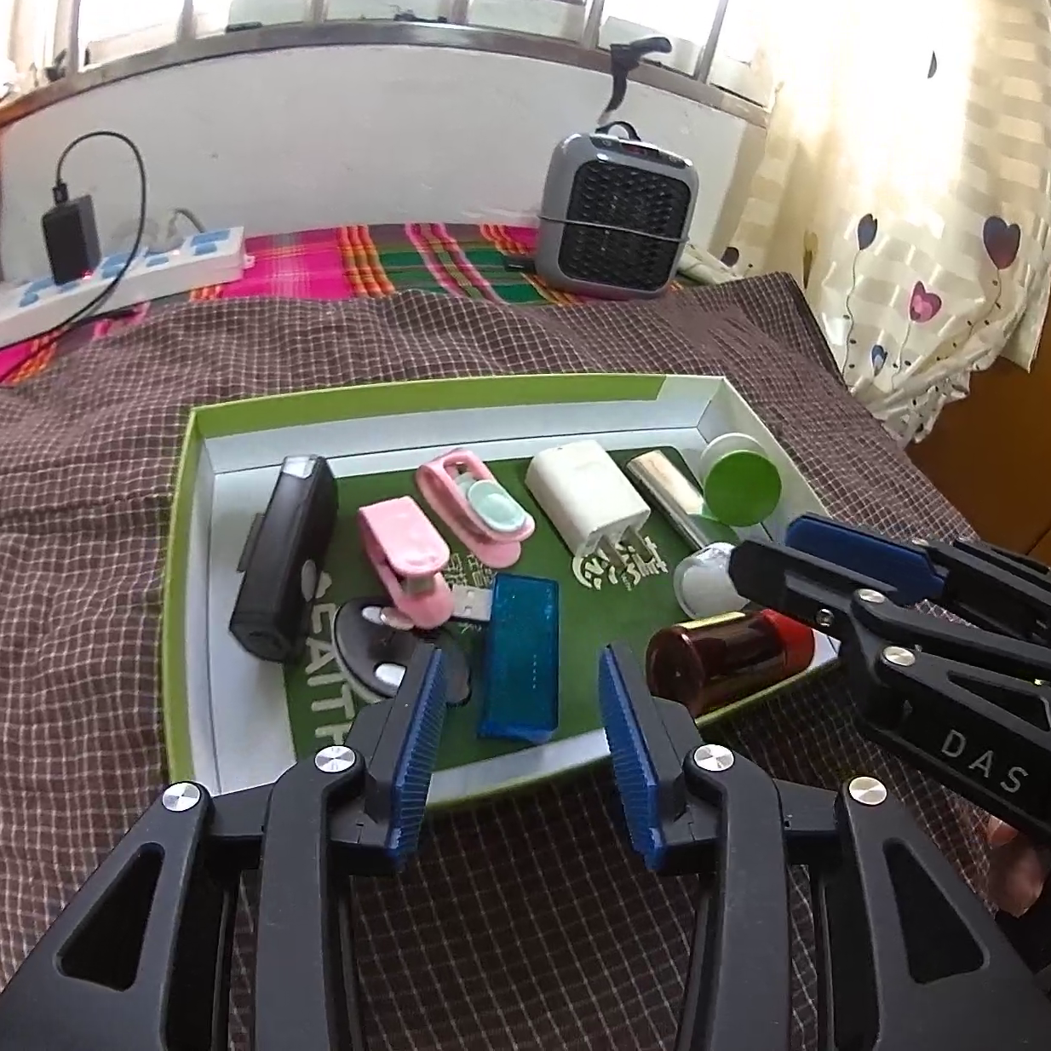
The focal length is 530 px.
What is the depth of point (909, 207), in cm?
38.1
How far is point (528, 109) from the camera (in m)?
0.412
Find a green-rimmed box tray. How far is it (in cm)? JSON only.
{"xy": [184, 541], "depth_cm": 13.8}
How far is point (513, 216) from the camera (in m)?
0.499
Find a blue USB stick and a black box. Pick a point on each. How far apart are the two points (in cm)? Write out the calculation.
Blue USB stick: pixel (520, 656), depth: about 14.9 cm
Black box: pixel (286, 566), depth: about 13.9 cm
Gap across the image: about 7.2 cm
Depth gap = 14.9 - 13.9 = 1.0 cm
Straight-line distance = sqrt(gap across the image^2 + depth gap^2) = sqrt(7.2^2 + 1.0^2) = 7.3 cm
